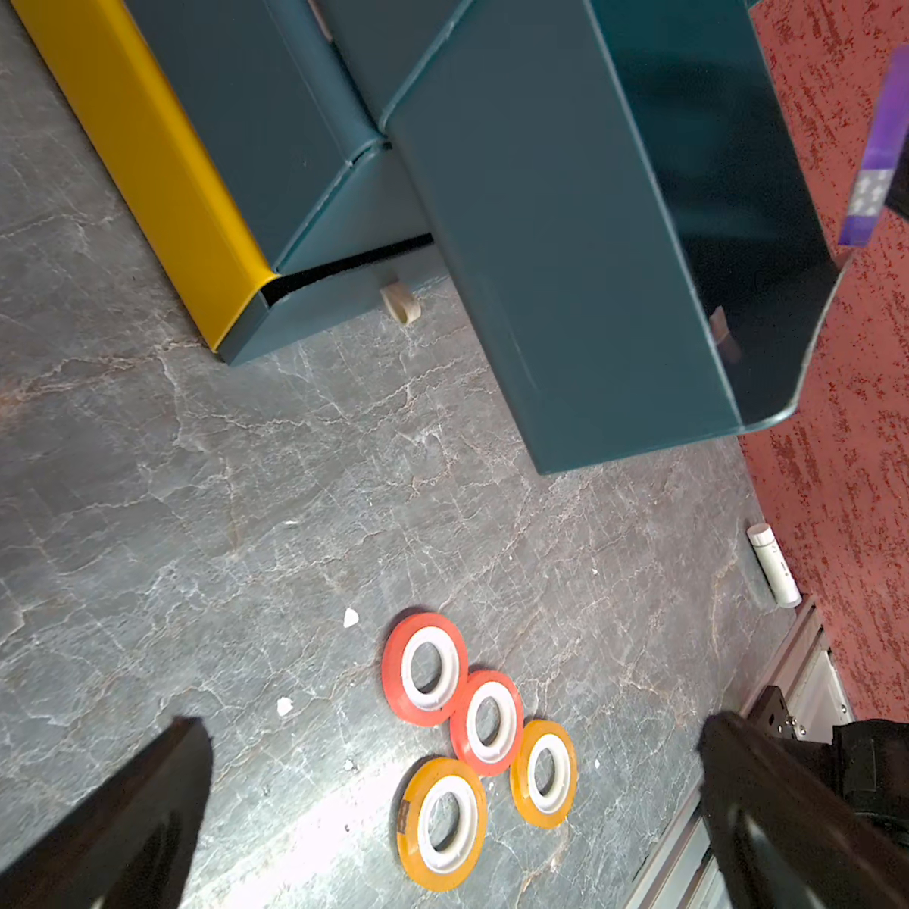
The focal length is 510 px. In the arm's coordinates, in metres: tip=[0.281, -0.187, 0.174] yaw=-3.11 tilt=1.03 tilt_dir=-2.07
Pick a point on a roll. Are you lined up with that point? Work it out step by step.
Roll: at (438, 869)
Spot straight below the gripper: (203, 696)
Gap right in the picture ≈ 0.123 m
Gap up in the picture ≈ -0.079 m
Picture right, in the arm's axes = (cos(yaw), sin(yaw)) = (cos(-3.11), sin(-3.11)) = (-1.000, -0.032)
Picture up, in the arm's axes = (-sin(yaw), cos(yaw)) = (0.032, -1.000)
Move = gap right * picture right + gap up * picture up = 0.123 * (-1.000, -0.032) + (-0.079) * (0.032, -1.000) = (-0.126, 0.075) m
Target = tip + move = (0.281, -0.187) + (-0.126, 0.075) = (0.155, -0.112) m
Distance to move = sqrt((-0.126)^2 + 0.075^2) = 0.147 m
Lined up (within 0.02 m)? 0.147 >= 0.02, so no
